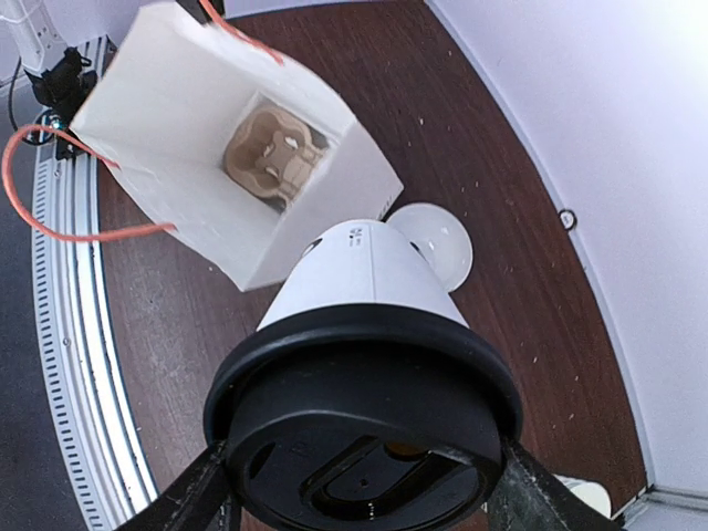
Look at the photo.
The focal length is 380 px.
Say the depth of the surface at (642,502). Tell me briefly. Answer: I'd estimate 45.2 centimetres.
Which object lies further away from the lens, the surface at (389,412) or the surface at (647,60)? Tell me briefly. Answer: It would be the surface at (647,60).
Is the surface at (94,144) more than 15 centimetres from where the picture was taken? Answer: yes
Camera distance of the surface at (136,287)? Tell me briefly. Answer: Its depth is about 43.5 centimetres.
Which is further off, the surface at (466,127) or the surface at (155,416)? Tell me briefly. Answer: The surface at (466,127) lies farther out.
